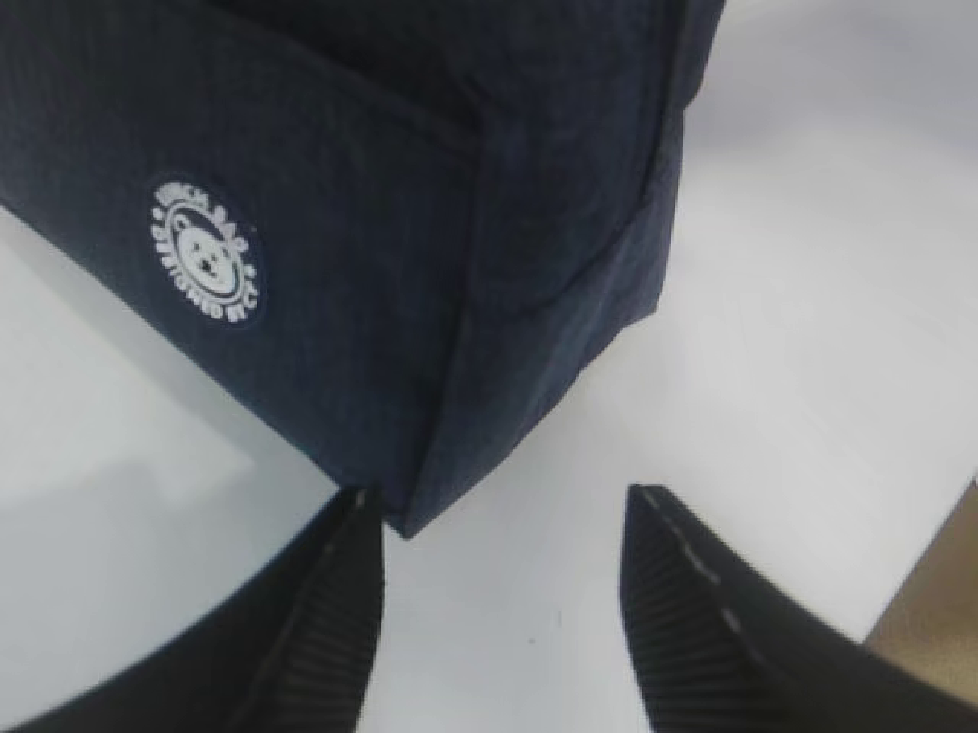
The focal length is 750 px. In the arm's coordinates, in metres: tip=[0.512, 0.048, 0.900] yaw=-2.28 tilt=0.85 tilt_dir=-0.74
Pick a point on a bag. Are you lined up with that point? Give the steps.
Bag: at (388, 213)
Spot straight below the gripper: (484, 627)
Offset right in the picture ~ -0.021 m
Offset up in the picture ~ 0.055 m
Picture right, in the arm's axes = (cos(yaw), sin(yaw)) = (cos(-2.28), sin(-2.28)) = (-0.651, -0.759)
Picture up, in the arm's axes = (-sin(yaw), cos(yaw)) = (0.759, -0.651)
Move = offset right * picture right + offset up * picture up = -0.021 * (-0.651, -0.759) + 0.055 * (0.759, -0.651) = (0.055, -0.020) m
Target = tip + move = (0.512, 0.048) + (0.055, -0.020) = (0.567, 0.028) m
Length of the move = sqrt(0.055**2 + (-0.020)**2) = 0.059 m
Lined up (within 0.02 m)? 0.059 >= 0.02, so no
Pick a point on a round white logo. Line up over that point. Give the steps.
Round white logo: at (208, 258)
Spot straight below the gripper: (484, 627)
Offset right in the picture ~ -0.068 m
Offset up in the picture ~ 0.070 m
Picture right, in the arm's axes = (cos(yaw), sin(yaw)) = (cos(-2.28), sin(-2.28)) = (-0.651, -0.759)
Picture up, in the arm's axes = (-sin(yaw), cos(yaw)) = (0.759, -0.651)
Move = offset right * picture right + offset up * picture up = -0.068 * (-0.651, -0.759) + 0.070 * (0.759, -0.651) = (0.097, 0.006) m
Target = tip + move = (0.512, 0.048) + (0.097, 0.006) = (0.609, 0.054) m
Length of the move = sqrt(0.097**2 + 0.006**2) = 0.097 m
Lined up to begin with (within 0.02 m)? 0.097 >= 0.02, so no
